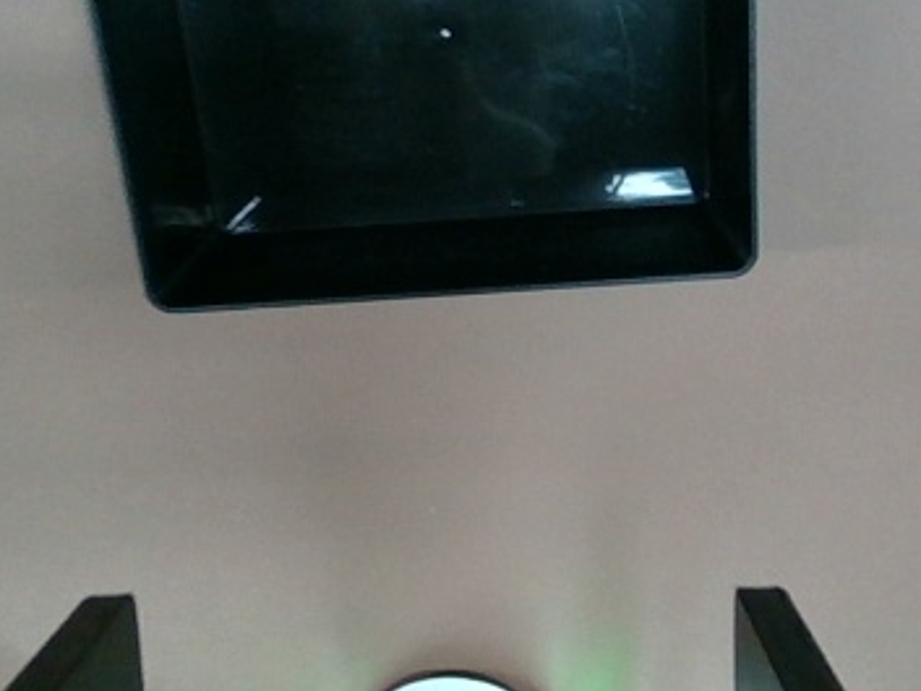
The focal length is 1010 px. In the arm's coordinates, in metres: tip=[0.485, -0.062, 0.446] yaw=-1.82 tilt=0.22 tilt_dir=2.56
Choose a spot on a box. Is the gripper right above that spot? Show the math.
Box: pixel (421, 275)
Spot straight below the gripper: (533, 99)
Gap right in the image ≈ -0.058 m
Gap up in the image ≈ -0.083 m
Image right, in the arm's axes = (cos(yaw), sin(yaw)) = (cos(-1.82), sin(-1.82)) = (-0.247, -0.969)
Image up, in the arm's axes = (-sin(yaw), cos(yaw)) = (0.969, -0.247)
Move = gap right · image right + gap up · image up = -0.058 · (-0.247, -0.969) + (-0.083) · (0.969, -0.247) = (-0.066, 0.077) m
Goal = tip + move = (0.485, -0.062) + (-0.066, 0.077) = (0.419, 0.015) m
Length of the move = √((-0.066)² + 0.077²) = 0.101 m
Lined up (within 0.02 m)? 0.101 ≥ 0.02, so no
